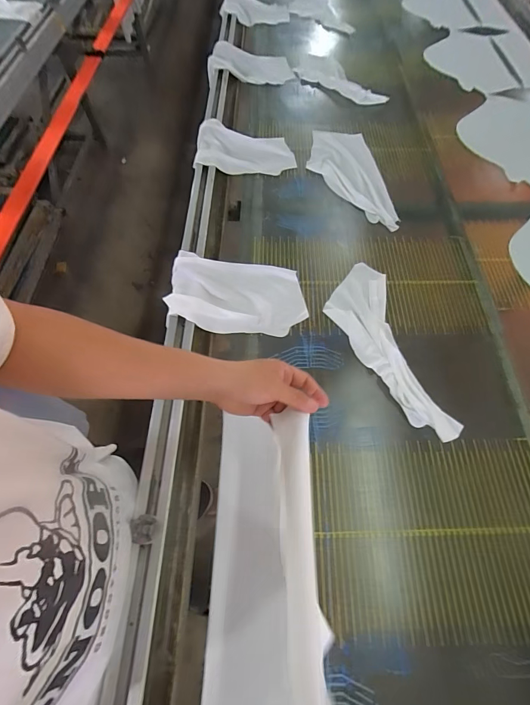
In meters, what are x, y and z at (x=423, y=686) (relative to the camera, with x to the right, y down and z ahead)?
(0.210, 0.439, 0.444)

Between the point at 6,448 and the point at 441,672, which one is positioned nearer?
the point at 6,448

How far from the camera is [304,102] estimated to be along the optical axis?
1.170 metres

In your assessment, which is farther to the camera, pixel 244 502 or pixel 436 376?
pixel 436 376

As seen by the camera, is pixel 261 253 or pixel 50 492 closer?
pixel 50 492

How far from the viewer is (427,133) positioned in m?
1.078

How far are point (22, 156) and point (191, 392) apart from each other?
2497 millimetres

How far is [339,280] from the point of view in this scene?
29.76 inches

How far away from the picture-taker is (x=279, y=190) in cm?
92.4

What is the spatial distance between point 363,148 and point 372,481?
92.2cm

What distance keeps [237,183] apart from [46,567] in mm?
898

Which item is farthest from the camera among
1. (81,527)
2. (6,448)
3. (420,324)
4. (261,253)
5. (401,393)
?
(261,253)

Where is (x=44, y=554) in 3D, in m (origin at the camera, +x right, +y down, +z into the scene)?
(-0.177, 0.164, 0.298)

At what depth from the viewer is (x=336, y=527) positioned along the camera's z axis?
0.536 m

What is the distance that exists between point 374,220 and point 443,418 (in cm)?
52.5

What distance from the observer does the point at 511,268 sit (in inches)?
30.74

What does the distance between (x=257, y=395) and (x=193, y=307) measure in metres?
0.334

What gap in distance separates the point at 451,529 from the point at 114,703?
50.6cm

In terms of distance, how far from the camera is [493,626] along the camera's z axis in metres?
0.462

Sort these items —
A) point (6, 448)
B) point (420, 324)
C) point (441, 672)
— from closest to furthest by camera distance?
point (6, 448), point (441, 672), point (420, 324)

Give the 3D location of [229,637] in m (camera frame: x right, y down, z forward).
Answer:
(-0.045, 0.383, 0.475)

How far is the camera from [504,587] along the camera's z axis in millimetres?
483

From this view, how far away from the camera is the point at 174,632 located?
19.38 inches
